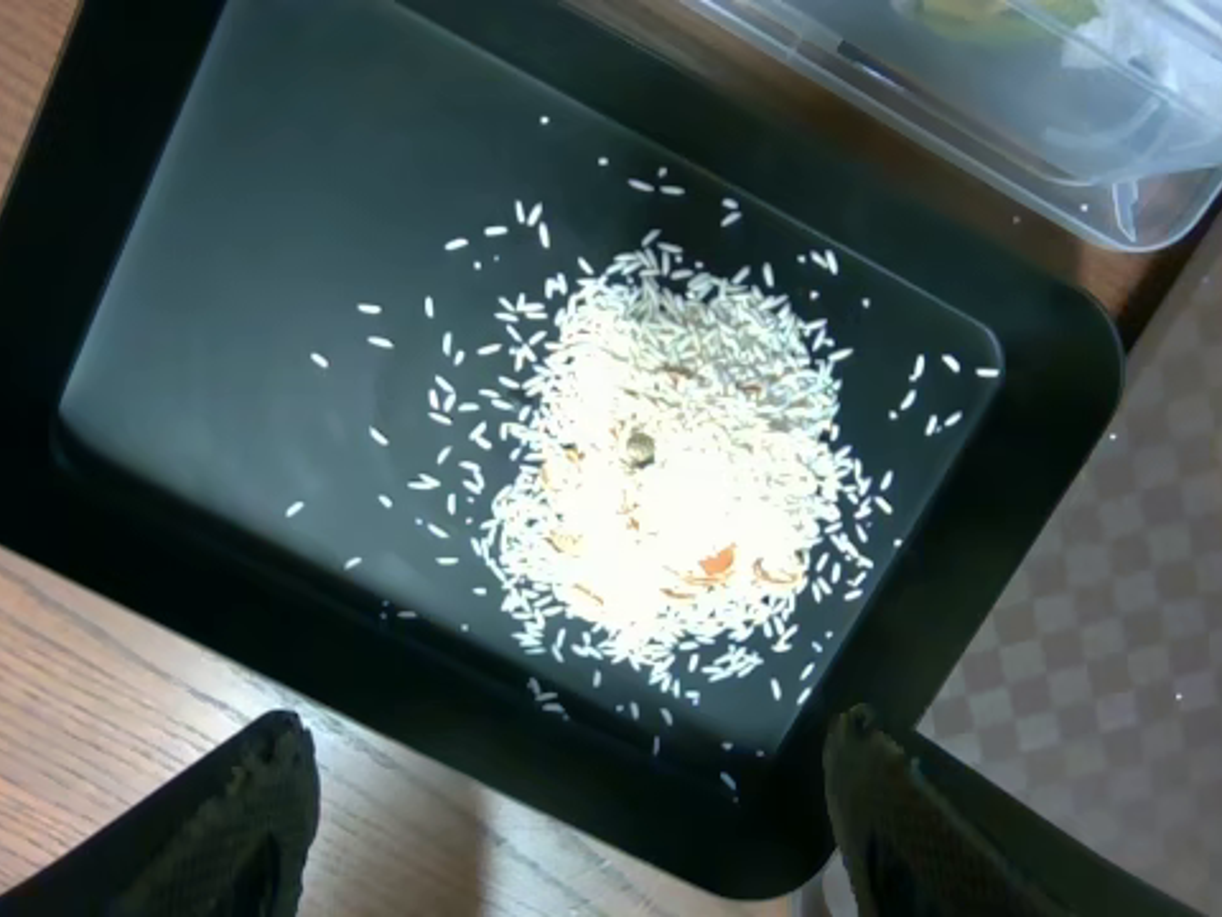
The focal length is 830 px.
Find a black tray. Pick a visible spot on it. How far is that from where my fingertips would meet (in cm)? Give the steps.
Where the fingertips would meet: pixel (555, 752), depth ≈ 9.5 cm
Black tray: pixel (136, 421), depth ≈ 25.1 cm
Ahead = object depth − fingertip depth = 25.1 − 9.5 = 15.6 cm
Right of the fingertips ≈ -12.9 cm
Down from the fingertips ≈ -4.5 cm
Straight-line distance = √(ahead² + right² + down²) = √(15.6² + (-12.9)² + (-4.5)²) = 20.7 cm
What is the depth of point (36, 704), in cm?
27.0
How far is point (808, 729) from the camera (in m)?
0.260
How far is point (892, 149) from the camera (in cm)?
23.3
